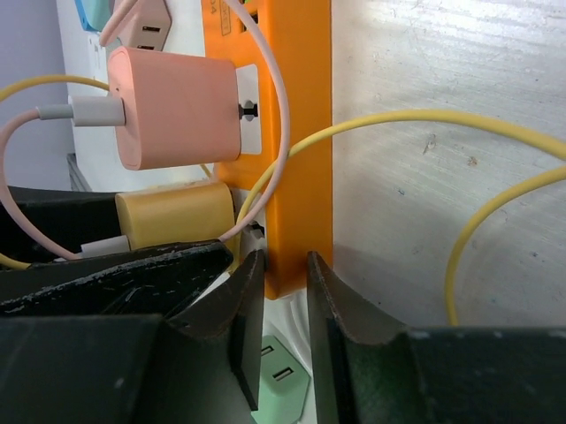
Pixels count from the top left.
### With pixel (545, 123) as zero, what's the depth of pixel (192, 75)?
about 0.037m

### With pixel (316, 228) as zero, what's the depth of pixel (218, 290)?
about -0.053m

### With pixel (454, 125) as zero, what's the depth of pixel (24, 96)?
about 0.465m

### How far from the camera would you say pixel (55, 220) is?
about 0.141m

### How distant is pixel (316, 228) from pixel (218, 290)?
about 0.064m

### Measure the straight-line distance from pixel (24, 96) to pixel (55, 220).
about 0.590m

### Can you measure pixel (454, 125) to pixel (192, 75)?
about 0.092m

